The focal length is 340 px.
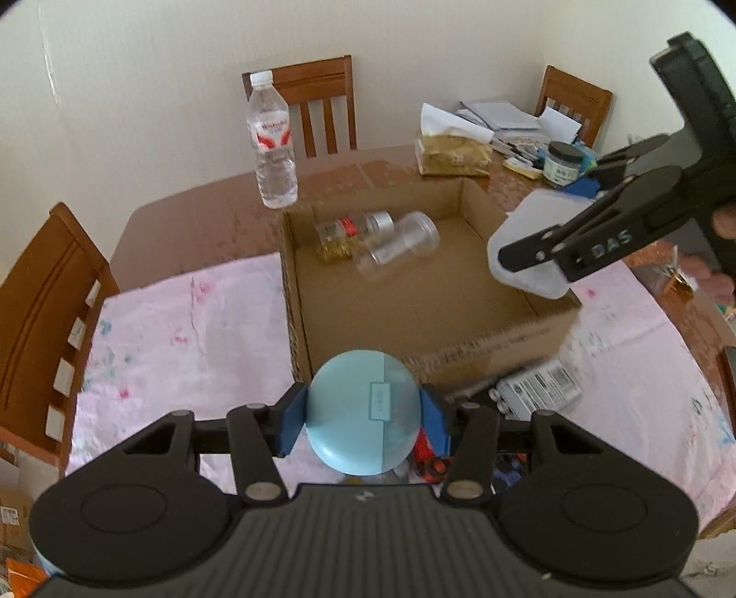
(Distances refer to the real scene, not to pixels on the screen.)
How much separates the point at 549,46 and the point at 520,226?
1574 mm

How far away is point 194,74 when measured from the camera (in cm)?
86.8

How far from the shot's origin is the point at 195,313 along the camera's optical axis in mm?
376

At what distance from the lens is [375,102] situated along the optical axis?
1.153 m

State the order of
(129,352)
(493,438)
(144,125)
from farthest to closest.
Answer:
(144,125)
(129,352)
(493,438)

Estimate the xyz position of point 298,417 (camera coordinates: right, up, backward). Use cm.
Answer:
(-2.5, -4.2, -12.6)

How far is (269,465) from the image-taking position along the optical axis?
7.0cm

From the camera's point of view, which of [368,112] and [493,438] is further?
[368,112]

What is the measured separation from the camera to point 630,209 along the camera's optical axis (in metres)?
0.114

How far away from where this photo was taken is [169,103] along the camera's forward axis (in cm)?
90.9

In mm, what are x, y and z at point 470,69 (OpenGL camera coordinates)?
(441, 993, -1117)

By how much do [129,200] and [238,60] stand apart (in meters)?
0.704

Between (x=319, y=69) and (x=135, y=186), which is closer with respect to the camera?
(x=319, y=69)

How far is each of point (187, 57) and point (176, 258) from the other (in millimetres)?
913

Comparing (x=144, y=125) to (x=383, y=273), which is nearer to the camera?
(x=383, y=273)

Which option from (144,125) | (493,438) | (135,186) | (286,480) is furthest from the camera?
(135,186)

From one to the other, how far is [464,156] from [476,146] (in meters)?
0.031

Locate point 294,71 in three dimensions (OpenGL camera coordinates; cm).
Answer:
(-24.0, 81.1, -95.0)

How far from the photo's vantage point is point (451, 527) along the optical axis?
0.049 meters

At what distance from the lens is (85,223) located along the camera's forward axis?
1081 millimetres

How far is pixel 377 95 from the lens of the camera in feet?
3.723

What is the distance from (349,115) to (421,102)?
32.8cm

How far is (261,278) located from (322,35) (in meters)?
1.043
